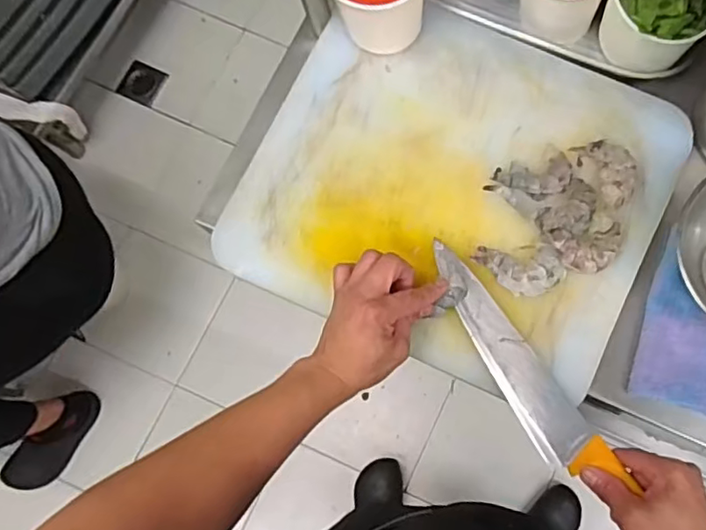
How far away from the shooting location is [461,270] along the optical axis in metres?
0.556

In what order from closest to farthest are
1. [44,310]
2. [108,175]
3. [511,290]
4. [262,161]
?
[511,290], [262,161], [44,310], [108,175]

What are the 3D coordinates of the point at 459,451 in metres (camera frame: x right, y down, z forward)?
(0.248, 0.429, 1.305)

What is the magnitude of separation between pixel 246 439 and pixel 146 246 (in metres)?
1.145

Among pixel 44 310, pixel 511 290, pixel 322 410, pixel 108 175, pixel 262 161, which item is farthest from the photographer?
pixel 108 175

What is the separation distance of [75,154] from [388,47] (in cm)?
119.0

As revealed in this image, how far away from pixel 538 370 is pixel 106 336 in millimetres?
1212

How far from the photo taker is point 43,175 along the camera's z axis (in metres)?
1.144

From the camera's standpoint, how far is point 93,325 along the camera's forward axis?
1.476m

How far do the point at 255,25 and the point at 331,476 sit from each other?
1167mm

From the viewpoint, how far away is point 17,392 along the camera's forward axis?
144.5cm

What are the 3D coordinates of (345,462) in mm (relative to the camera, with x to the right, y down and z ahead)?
(-11, 460, 1360)

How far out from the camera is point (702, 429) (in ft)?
1.624

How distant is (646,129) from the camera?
1.848 feet

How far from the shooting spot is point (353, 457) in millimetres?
1359

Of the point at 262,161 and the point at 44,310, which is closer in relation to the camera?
the point at 262,161

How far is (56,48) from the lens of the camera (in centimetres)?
147.9

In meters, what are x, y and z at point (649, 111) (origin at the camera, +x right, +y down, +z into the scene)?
(0.297, -0.152, 0.570)

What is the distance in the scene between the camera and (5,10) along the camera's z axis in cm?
134.8

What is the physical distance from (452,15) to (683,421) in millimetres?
474

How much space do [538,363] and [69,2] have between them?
4.373 ft

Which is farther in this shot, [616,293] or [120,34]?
[120,34]
